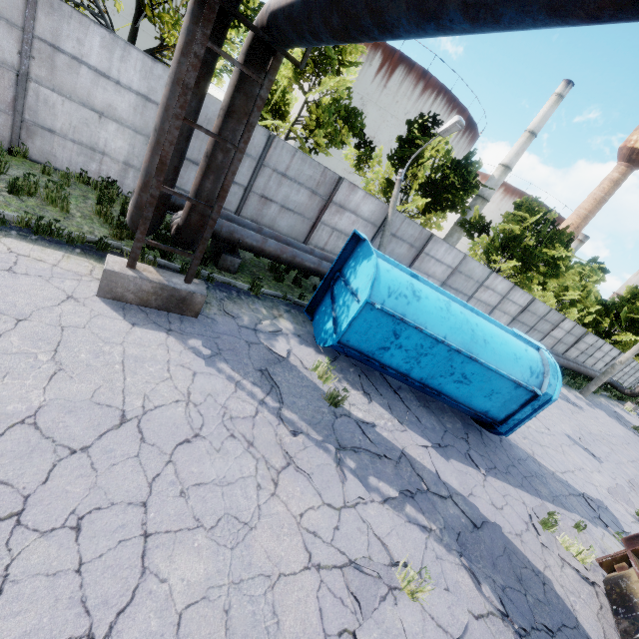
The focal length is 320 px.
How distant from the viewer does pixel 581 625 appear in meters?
5.23

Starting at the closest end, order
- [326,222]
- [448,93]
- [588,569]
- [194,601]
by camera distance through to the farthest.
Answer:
[194,601] → [588,569] → [326,222] → [448,93]

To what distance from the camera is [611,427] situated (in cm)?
1880

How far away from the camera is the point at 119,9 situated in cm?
1130

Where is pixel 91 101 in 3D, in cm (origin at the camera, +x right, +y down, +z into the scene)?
(-589, -563, 824)

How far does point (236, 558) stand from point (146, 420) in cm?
202

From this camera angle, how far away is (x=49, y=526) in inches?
115

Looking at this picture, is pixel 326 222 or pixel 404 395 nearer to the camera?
pixel 404 395

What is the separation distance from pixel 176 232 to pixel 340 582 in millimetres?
6452

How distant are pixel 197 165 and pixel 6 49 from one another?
444 centimetres

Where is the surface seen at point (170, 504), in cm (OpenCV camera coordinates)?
(-167, 207, 356)

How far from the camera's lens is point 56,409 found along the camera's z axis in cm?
376

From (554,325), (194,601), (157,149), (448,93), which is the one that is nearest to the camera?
(194,601)

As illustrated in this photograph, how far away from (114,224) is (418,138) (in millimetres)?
15370

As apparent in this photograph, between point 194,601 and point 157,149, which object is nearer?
point 194,601

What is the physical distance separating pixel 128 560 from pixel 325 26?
5375mm

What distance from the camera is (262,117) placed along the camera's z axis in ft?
49.9

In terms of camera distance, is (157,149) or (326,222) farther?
(326,222)

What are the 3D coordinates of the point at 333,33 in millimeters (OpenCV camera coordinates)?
(137, -2703, 3020)

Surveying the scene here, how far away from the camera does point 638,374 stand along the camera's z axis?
43219mm

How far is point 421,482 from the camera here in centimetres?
601

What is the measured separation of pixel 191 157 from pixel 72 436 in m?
8.78

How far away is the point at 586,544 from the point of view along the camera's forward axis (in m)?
7.17
